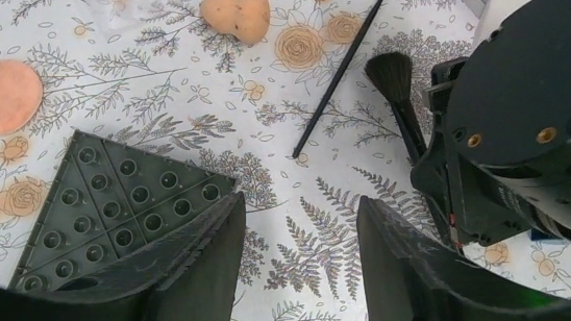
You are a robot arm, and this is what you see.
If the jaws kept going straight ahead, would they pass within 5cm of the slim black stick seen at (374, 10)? No
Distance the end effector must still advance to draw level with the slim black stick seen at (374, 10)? Roughly 25cm.
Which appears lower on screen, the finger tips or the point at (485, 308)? The point at (485, 308) is lower in the image.
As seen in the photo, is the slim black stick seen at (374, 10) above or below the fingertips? In the photo, the slim black stick seen at (374, 10) is above the fingertips.
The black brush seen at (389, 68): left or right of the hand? Hmm, right.
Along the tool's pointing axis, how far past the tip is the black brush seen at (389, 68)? Estimated 20cm.
